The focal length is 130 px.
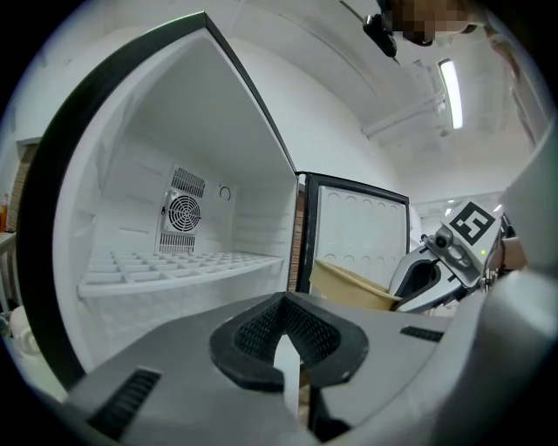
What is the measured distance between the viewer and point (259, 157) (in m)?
0.280

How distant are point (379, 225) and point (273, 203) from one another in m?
0.355

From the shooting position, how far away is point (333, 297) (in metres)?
0.179

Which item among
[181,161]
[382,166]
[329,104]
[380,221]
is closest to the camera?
[181,161]

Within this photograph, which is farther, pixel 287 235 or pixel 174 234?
pixel 287 235

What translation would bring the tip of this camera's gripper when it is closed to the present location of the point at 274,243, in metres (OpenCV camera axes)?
(-0.024, 0.003, 0.260)

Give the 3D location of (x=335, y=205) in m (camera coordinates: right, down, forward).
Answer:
(0.163, -0.054, 0.369)

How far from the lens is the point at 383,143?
1.893 metres

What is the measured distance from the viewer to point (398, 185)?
2139 millimetres

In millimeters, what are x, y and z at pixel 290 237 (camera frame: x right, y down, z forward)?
(30, 38, 358)

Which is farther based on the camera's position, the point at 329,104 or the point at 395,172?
the point at 395,172

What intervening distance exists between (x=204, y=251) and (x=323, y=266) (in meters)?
0.302

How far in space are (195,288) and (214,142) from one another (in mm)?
355

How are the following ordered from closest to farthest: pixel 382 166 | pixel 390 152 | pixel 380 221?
pixel 380 221, pixel 382 166, pixel 390 152

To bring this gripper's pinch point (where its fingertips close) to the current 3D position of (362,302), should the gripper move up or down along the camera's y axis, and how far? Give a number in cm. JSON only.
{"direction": "down", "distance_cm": 4.5}

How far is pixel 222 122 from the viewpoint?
0.178 metres

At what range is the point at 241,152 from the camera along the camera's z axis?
0.264 meters

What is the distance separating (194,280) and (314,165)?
103.6cm

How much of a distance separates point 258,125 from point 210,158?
158 millimetres

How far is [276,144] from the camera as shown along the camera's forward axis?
0.235 meters

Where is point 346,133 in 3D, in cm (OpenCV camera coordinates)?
(78.5, -106.1, 127.5)

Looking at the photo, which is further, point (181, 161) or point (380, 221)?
point (380, 221)

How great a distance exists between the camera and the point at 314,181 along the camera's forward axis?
1.197 feet

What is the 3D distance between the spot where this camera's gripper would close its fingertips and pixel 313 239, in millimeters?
248

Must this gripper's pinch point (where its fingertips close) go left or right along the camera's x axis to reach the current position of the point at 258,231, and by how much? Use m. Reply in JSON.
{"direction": "left", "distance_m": 0.072}

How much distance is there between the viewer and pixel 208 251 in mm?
338

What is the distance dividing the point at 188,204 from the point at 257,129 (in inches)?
8.87
